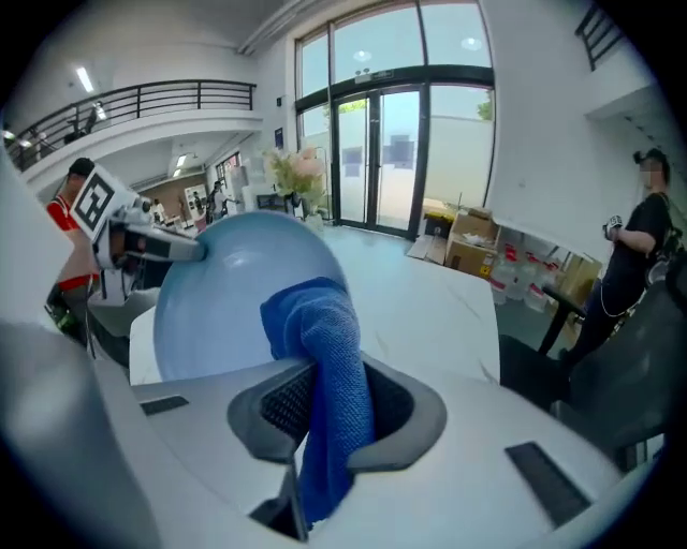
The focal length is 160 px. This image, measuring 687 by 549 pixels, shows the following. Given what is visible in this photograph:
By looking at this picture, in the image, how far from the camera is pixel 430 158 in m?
1.833

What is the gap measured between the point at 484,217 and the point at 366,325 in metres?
2.025

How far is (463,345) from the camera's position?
218 millimetres

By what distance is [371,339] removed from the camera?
249 millimetres

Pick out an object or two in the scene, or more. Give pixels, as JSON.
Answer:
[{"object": "cloth", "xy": [323, 344]}]

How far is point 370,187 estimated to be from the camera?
8.315ft

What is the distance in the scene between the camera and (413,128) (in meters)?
1.740

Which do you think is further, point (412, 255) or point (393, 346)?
point (412, 255)

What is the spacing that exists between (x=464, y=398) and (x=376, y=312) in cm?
19.8

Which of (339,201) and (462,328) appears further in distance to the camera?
(339,201)

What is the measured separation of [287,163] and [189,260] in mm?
326

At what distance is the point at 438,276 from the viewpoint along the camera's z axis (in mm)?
391

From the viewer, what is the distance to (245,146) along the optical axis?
3422 mm

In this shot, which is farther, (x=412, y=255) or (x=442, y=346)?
(x=412, y=255)

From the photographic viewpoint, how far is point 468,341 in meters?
0.223

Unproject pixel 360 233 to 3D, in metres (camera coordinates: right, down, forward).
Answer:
(0.353, -0.692, 2.890)

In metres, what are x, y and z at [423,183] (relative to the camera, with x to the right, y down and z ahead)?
(1.205, -1.274, 2.045)

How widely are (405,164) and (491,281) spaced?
1.959m
